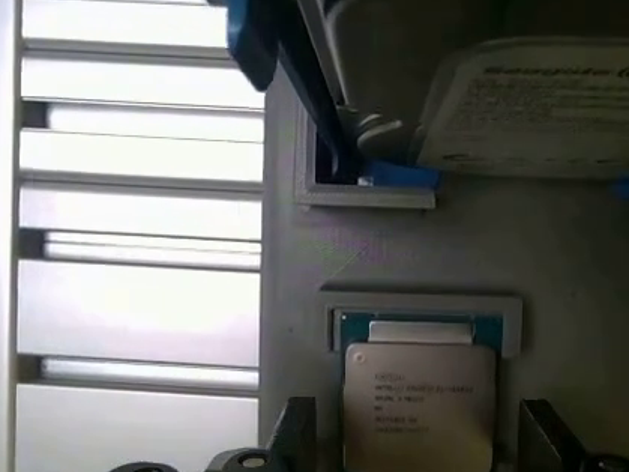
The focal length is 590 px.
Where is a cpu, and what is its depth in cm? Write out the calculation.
Location: (421, 399)
Opposite edges: (339, 402), (496, 407)
Size in pixels = sqrt((496 - 339)^2 + (407 - 402)^2) = 157 px
Real size: about 4.4 cm
Depth = focal length * real size / size in pixels = 590 * 4.4 / 157 = 16.5 cm
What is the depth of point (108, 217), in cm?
18.3
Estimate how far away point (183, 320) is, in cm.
18.3
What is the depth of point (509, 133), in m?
0.100
